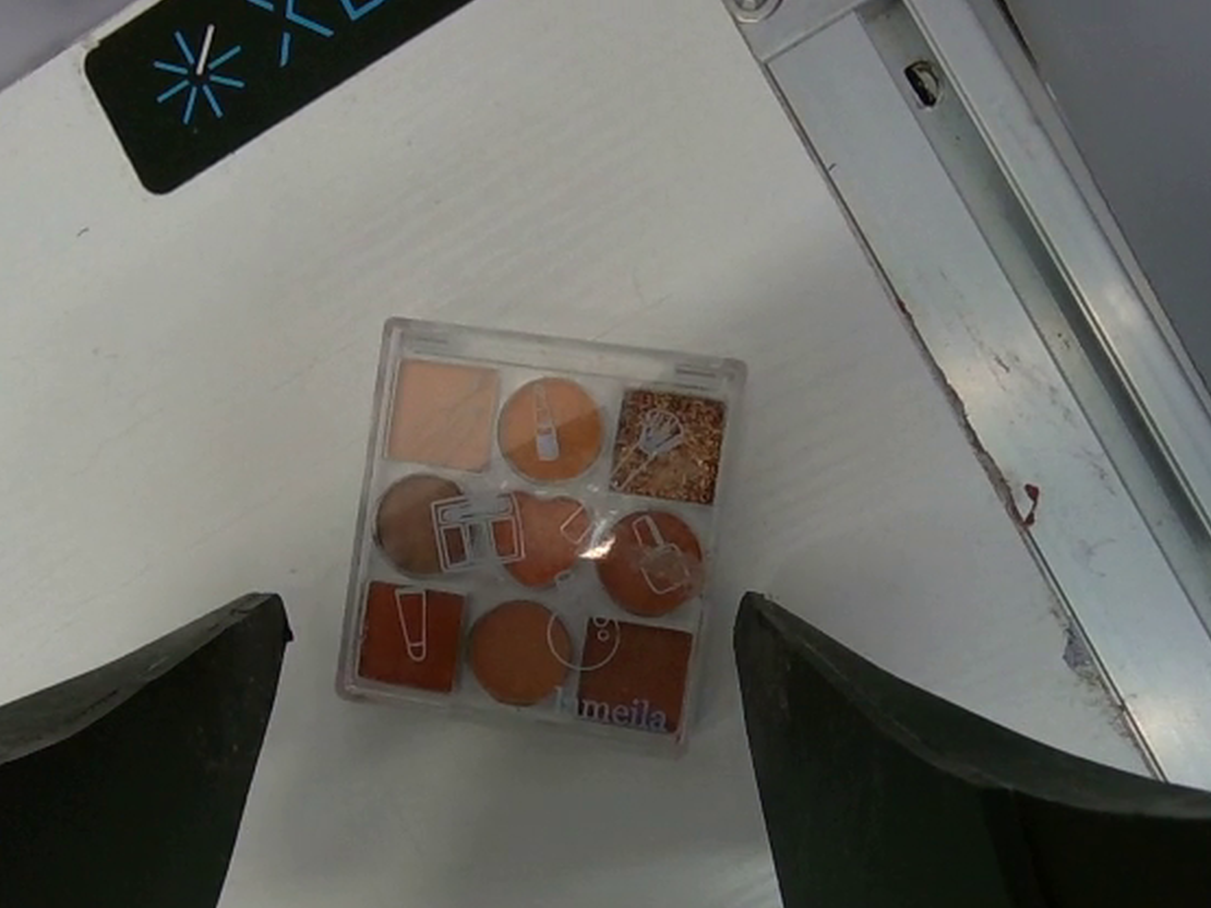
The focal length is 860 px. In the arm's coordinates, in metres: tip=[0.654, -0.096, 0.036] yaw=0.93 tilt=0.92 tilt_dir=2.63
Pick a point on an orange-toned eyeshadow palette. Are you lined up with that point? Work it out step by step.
Orange-toned eyeshadow palette: pixel (546, 479)
Spot straight below the gripper: (518, 616)
Error right in the image ≈ 0.005 m
Error up in the image ≈ 0.025 m
Image right, in the arm's axes = (cos(yaw), sin(yaw)) = (cos(0.93), sin(0.93)) = (0.598, 0.802)
Image up, in the arm's axes = (-sin(yaw), cos(yaw)) = (-0.802, 0.598)
Move = error right × image right + error up × image up = 0.005 × (0.598, 0.802) + 0.025 × (-0.802, 0.598) = (-0.017, 0.019) m
Goal = tip + move = (0.654, -0.096) + (-0.017, 0.019) = (0.637, -0.077) m
Length of the move = √((-0.017)² + 0.019²) = 0.025 m
Lined up (within 0.02 m)? 0.025 ≥ 0.02, so no
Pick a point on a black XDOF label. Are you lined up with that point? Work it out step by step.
Black XDOF label: pixel (210, 66)
Spot straight below the gripper: (518, 616)
Error right in the image ≈ -0.064 m
Error up in the image ≈ 0.107 m
Image right, in the arm's axes = (cos(yaw), sin(yaw)) = (cos(0.93), sin(0.93)) = (0.598, 0.802)
Image up, in the arm's axes = (-sin(yaw), cos(yaw)) = (-0.802, 0.598)
Move = error right × image right + error up × image up = -0.064 × (0.598, 0.802) + 0.107 × (-0.802, 0.598) = (-0.124, 0.013) m
Goal = tip + move = (0.654, -0.096) + (-0.124, 0.013) = (0.530, -0.083) m
Length of the move = √((-0.124)² + 0.013²) = 0.125 m
Lined up (within 0.02 m)? 0.125 ≥ 0.02, so no
